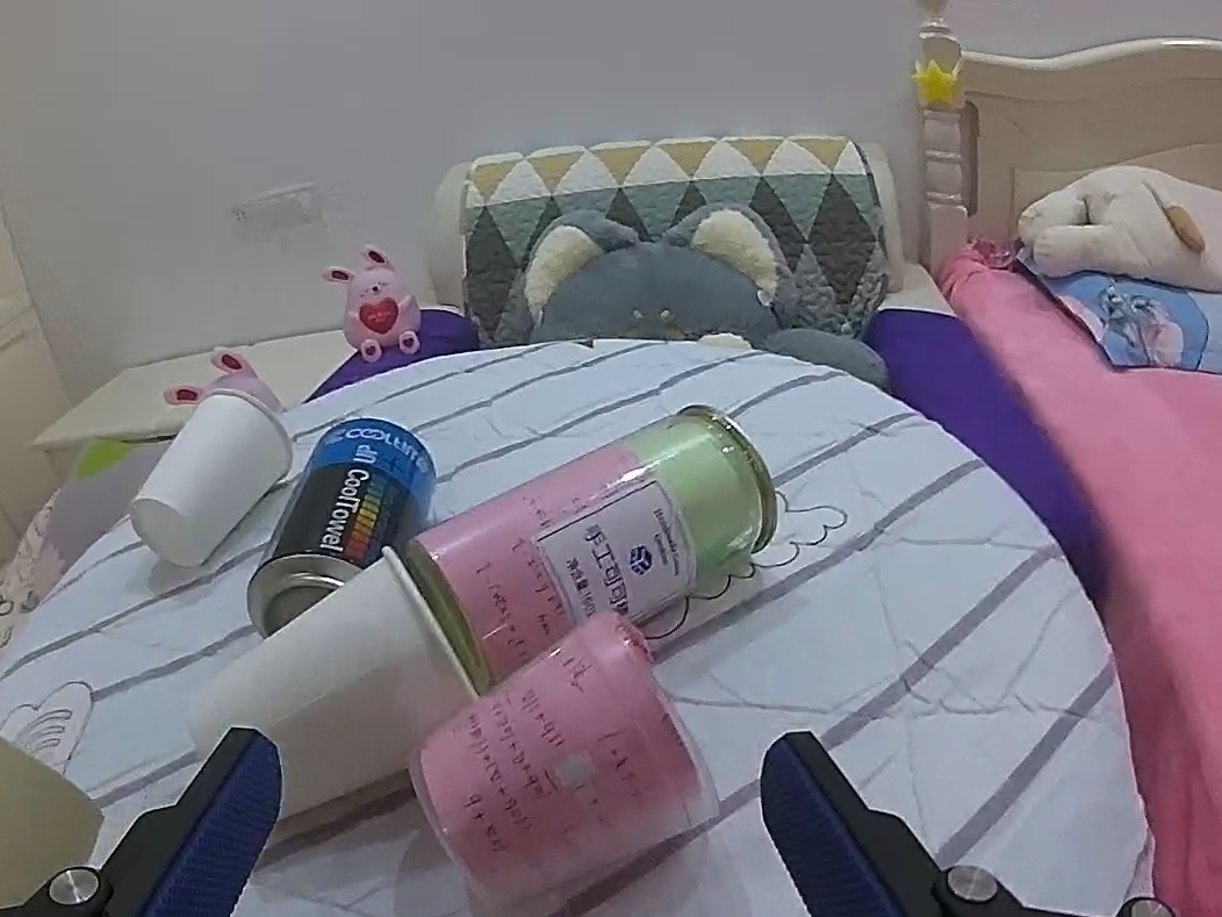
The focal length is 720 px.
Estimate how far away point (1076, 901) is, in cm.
14.7
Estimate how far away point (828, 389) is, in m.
0.409
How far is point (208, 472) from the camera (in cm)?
36.7
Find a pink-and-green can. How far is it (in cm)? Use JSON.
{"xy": [624, 536], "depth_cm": 24.6}
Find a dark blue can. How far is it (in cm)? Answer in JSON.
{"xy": [345, 524], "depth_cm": 27.8}
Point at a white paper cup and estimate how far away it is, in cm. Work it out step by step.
Pixel: (333, 687)
Edge pixels: (279, 630), (384, 779)
Size in the image = √((384 − 279)² + (779 − 630)²) = 182 px
Real size ≈ 5.8 cm
Depth = focal length × real size ÷ size in the image = 720 × 5.8 ÷ 182 = 22.9 cm
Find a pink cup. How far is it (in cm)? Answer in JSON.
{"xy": [566, 768], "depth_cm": 17.2}
